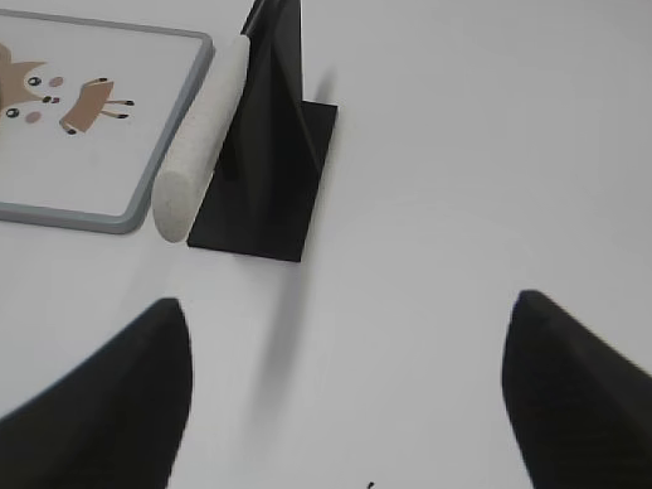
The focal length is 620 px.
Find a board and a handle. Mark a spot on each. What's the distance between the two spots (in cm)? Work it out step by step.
Board: at (95, 95), depth ≈ 49.2 cm
Handle: at (184, 177), depth ≈ 26.2 cm
Offset in the image plane ≈ 15.6 cm
Depth offset = 49.2 - 26.2 = 23.0 cm
Total distance = √(offset in the image plane² + depth offset²) = √(15.6² + 23.0²) = 27.8 cm
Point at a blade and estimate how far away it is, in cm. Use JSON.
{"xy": [268, 3], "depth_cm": 38.1}
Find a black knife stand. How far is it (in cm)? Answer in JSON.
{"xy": [257, 208], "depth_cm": 39.4}
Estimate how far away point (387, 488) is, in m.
0.33
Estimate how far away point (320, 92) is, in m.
0.52
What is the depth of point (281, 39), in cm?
39.6
